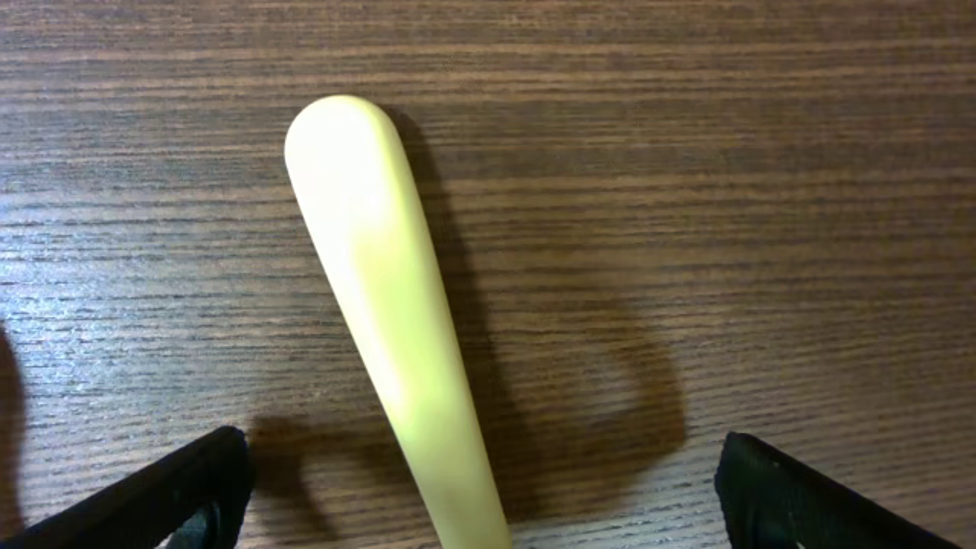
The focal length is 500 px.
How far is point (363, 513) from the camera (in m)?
0.102
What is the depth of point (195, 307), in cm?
9.9
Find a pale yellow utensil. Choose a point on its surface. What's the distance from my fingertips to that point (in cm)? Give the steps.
Where the fingertips would meet: pixel (482, 454), depth ≈ 9.5 cm
Pale yellow utensil: pixel (351, 176), depth ≈ 9.1 cm
Forward = object depth - fingertip depth = 9.1 - 9.5 = -0.4 cm
Right of the fingertips ≈ -2.4 cm
Down from the fingertips ≈ -5.3 cm
Straight-line distance = √(forward² + right² + down²) = √((-0.4)² + (-2.4)² + (-5.3)²) = 5.8 cm
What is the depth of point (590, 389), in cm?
10.6
